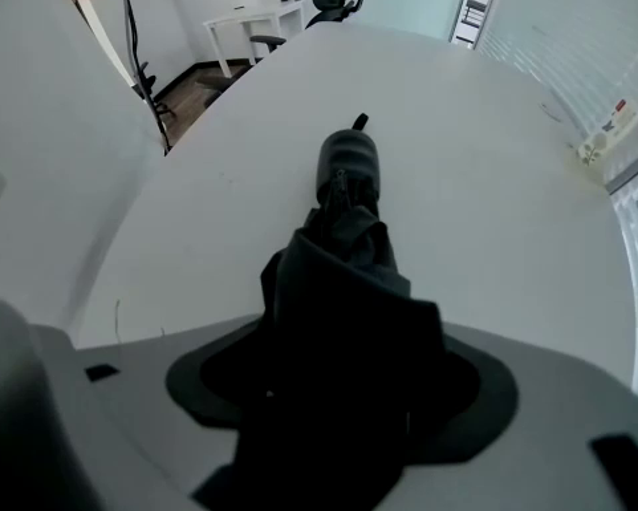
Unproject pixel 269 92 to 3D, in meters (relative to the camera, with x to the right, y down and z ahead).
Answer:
(-0.064, -0.184, 0.185)

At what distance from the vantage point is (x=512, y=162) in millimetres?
137

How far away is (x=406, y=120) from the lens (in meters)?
0.159

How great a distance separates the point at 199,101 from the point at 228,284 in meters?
1.942

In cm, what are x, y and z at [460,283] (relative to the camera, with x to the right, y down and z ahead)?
(9.7, 2.3, 11.9)

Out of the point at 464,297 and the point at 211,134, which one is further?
the point at 211,134

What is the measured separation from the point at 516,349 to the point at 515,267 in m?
0.075

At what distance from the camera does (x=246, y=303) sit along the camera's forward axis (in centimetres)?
13.1

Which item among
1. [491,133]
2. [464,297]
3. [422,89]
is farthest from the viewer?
[422,89]

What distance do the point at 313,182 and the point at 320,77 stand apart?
0.163 metres

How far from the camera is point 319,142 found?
0.157 metres

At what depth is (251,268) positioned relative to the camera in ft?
0.446

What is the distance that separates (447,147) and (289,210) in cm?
15.7

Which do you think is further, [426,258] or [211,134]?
[211,134]

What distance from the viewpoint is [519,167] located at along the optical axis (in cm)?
13.5

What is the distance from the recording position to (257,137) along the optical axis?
0.543 ft

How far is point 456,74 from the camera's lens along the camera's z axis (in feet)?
0.589

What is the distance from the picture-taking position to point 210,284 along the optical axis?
136 mm

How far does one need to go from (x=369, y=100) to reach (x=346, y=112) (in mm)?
35

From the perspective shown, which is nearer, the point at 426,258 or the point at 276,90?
the point at 426,258

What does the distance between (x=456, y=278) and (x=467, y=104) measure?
0.737 feet

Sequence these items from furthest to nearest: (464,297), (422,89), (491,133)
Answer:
(422,89) → (491,133) → (464,297)

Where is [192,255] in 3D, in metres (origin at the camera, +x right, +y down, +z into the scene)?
(-0.095, 0.002, 0.143)
